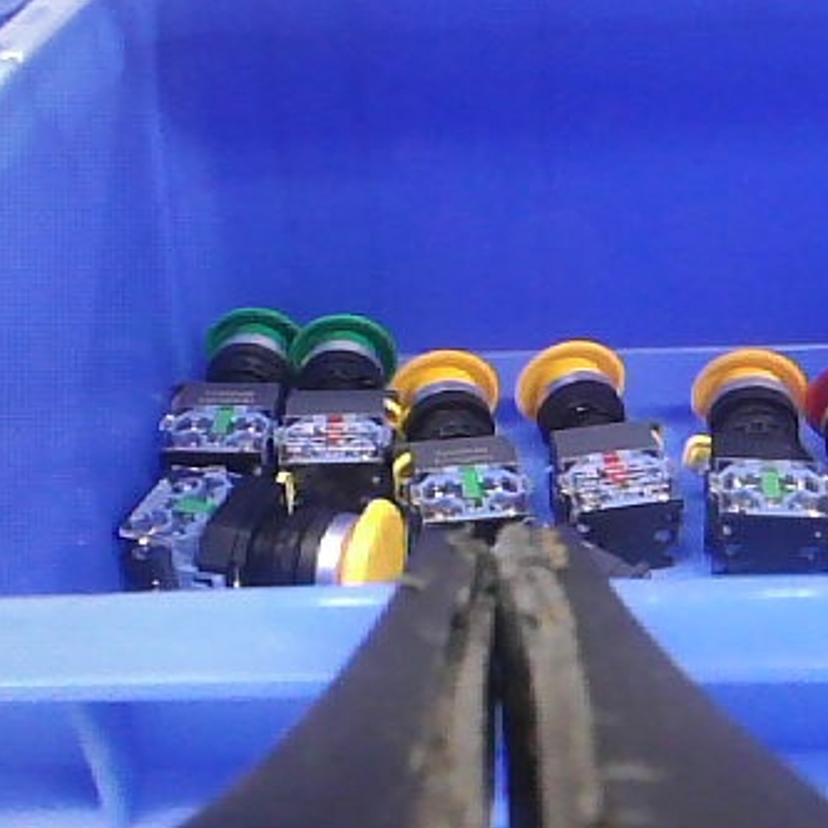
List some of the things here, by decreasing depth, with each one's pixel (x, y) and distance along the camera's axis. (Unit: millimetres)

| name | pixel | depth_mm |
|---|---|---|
| black servo with green cap | [230, 416] | 399 |
| black servo with yellow cap | [334, 441] | 387 |
| black servo with yellow cap | [612, 476] | 378 |
| black servo with yellow cap | [453, 466] | 376 |
| black servo with yellow cap | [207, 528] | 352 |

